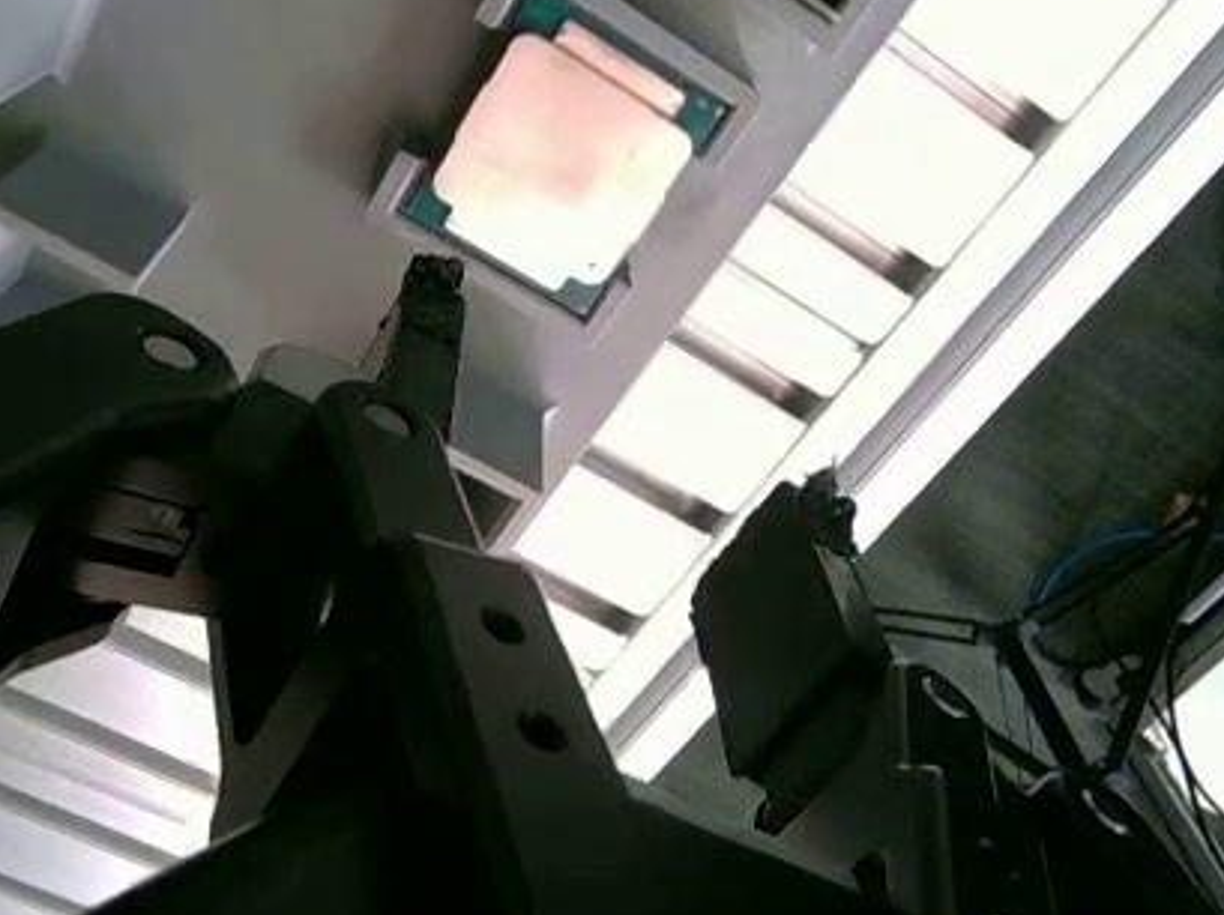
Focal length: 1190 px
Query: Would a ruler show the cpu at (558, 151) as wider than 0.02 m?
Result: Yes
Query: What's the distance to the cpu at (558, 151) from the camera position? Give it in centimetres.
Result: 24.0 cm
